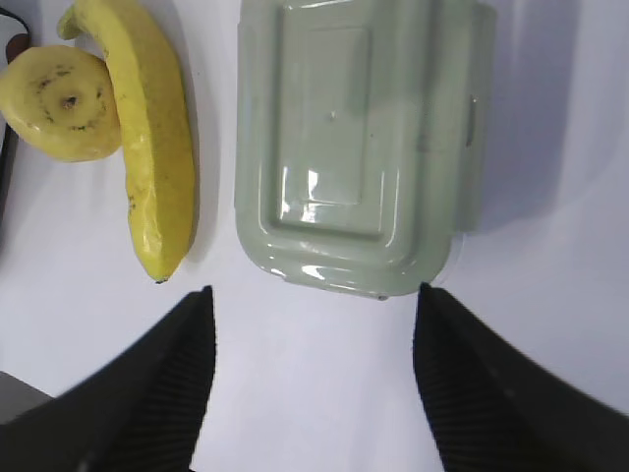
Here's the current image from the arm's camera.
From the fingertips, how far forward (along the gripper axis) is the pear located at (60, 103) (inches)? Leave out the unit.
7.2

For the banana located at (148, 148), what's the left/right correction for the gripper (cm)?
left by 8.9

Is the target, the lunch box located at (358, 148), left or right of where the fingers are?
right

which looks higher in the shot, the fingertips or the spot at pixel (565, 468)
the fingertips

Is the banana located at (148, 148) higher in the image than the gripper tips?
yes

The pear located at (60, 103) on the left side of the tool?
yes

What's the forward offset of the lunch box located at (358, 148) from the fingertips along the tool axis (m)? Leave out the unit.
0.083

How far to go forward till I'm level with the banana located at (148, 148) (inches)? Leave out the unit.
6.6

